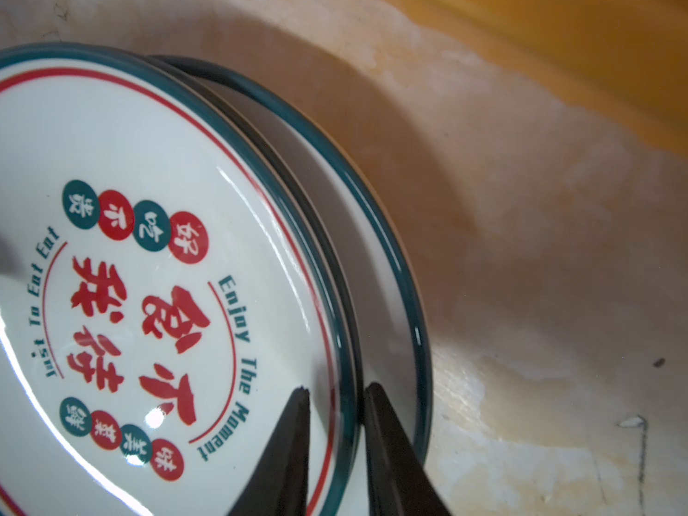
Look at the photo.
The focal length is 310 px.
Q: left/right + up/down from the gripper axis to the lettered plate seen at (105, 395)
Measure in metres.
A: left: 0.09m, then down: 0.03m
